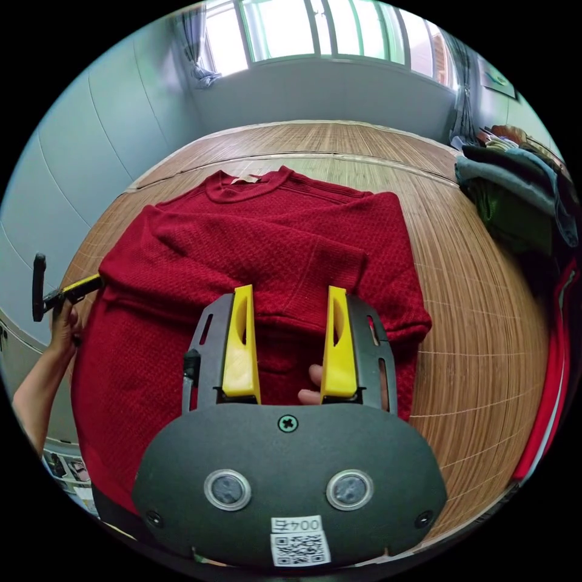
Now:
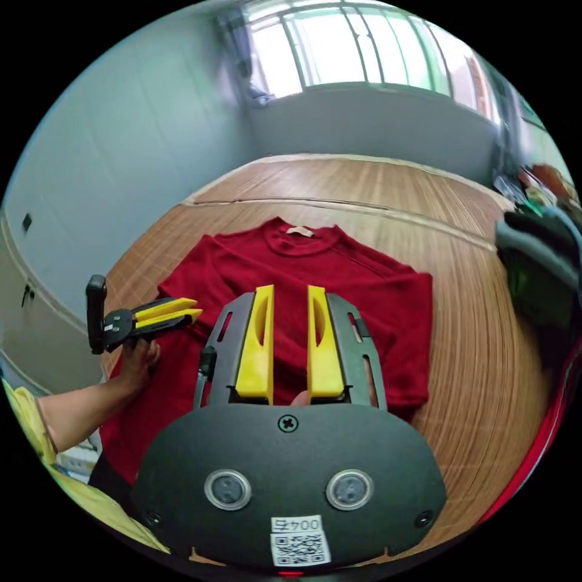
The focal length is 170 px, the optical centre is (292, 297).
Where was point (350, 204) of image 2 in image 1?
[298, 153]
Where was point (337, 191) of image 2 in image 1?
[283, 146]
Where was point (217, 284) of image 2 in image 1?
[153, 245]
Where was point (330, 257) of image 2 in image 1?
[278, 195]
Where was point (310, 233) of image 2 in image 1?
[255, 179]
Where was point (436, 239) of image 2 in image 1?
[393, 174]
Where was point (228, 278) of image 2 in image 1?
[165, 236]
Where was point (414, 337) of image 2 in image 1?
[392, 254]
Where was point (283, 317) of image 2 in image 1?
[226, 258]
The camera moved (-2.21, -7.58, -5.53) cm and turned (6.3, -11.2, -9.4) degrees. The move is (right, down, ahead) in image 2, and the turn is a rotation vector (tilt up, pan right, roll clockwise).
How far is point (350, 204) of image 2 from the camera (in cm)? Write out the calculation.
In image 1: (298, 153)
Lens distortion: too large to triangulate
Estimated depth ≈ 51.2 cm
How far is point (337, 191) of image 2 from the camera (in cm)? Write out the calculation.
In image 1: (283, 146)
Lens distortion: too large to triangulate
Estimated depth ≈ 58.7 cm
